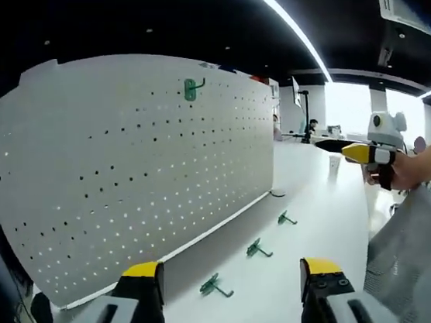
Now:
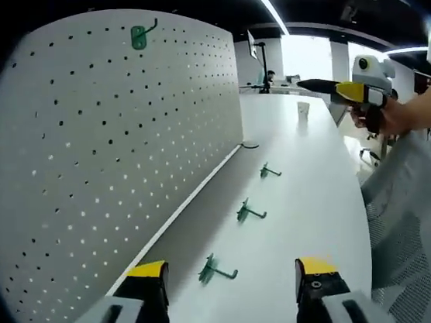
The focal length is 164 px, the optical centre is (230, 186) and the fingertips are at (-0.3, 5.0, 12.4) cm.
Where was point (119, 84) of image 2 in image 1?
[172, 127]
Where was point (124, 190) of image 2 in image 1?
[149, 213]
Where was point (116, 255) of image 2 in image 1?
[129, 260]
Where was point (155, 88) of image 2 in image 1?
[200, 135]
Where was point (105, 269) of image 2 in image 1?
[116, 267]
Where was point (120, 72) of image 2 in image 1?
[173, 118]
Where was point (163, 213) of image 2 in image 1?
[178, 240]
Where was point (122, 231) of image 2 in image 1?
[138, 244]
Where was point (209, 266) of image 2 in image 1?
[212, 283]
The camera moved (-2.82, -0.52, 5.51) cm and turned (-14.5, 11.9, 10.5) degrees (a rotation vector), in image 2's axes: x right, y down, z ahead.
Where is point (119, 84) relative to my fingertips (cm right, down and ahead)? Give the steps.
Same point in image 1: (172, 127)
Lens distortion: too large to triangulate
Estimated depth ≈ 13.9 cm
Right of the camera ≈ -13.7 cm
Down from the camera ≈ -12.7 cm
From the fingertips = (right, down, depth) - fingertips = (-13.7, -12.7, 13.9) - (-0.3, 5.0, 12.4) = (-13.4, -17.7, 1.5) cm
Would the fingertips close on that exact spot? no
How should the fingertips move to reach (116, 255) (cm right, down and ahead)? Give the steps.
Same point in image 1: (129, 260)
Lens distortion: too large to triangulate
Estimated depth ≈ 18.2 cm
Right of the camera ≈ -16.6 cm
Down from the camera ≈ 10.1 cm
From the fingertips = (right, down, depth) - fingertips = (-16.6, 10.1, 18.2) - (-0.3, 5.0, 12.4) = (-16.3, 5.1, 5.8) cm
Would the fingertips close on that exact spot? no
